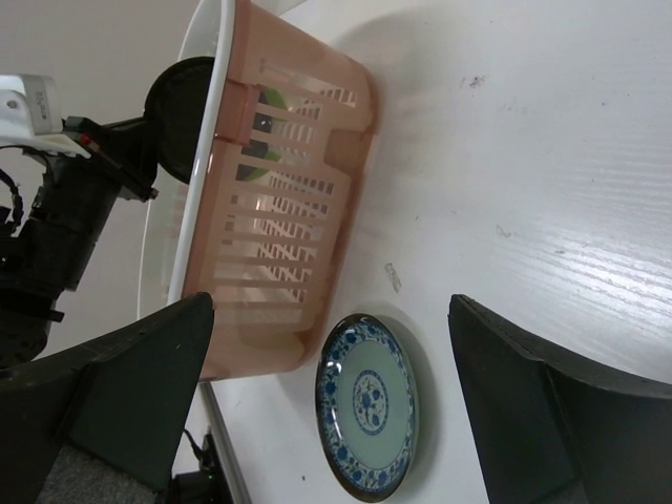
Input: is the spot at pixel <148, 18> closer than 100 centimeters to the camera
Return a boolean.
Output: true
